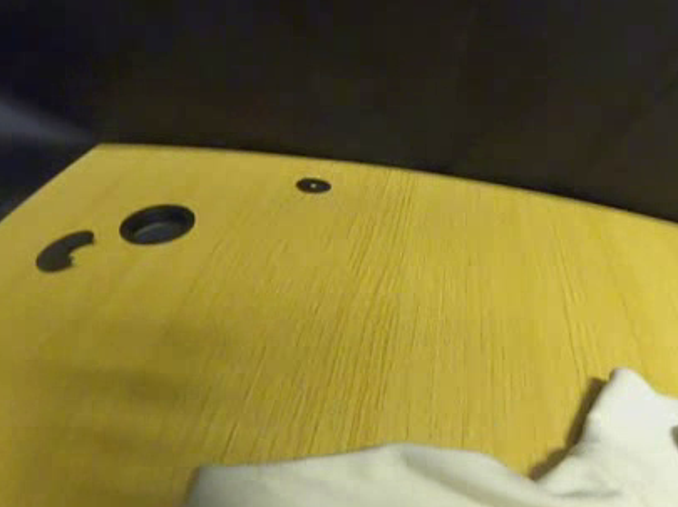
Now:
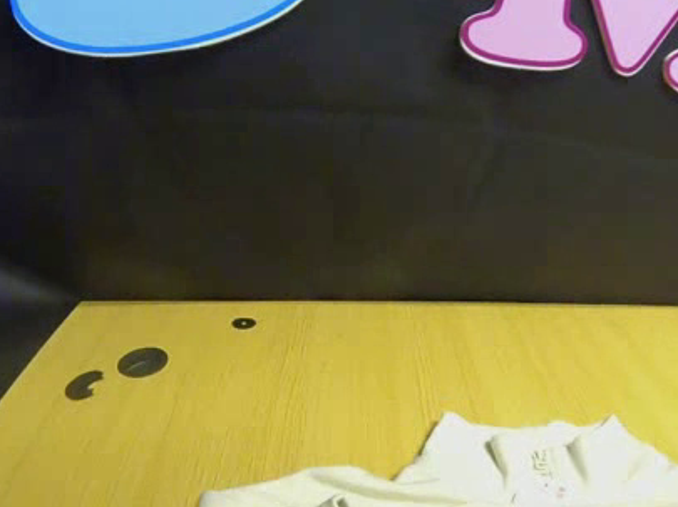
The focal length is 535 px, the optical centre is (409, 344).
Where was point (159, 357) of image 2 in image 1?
[183, 219]
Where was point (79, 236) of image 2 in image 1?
[106, 55]
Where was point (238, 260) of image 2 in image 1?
[328, 101]
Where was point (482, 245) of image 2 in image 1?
[677, 139]
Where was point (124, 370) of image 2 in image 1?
[129, 234]
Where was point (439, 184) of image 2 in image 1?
[647, 40]
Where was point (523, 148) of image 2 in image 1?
out of view
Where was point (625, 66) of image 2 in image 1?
out of view
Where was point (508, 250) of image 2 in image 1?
out of view
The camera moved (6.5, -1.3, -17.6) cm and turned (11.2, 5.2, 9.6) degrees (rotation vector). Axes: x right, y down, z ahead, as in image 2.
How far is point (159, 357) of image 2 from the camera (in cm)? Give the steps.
Match in image 1: (183, 219)
Lens distortion: too large to triangulate
Depth ≈ 52.6 cm
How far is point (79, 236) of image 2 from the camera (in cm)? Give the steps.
Match in image 1: (106, 55)
Lens distortion: too large to triangulate
Depth ≈ 50.3 cm
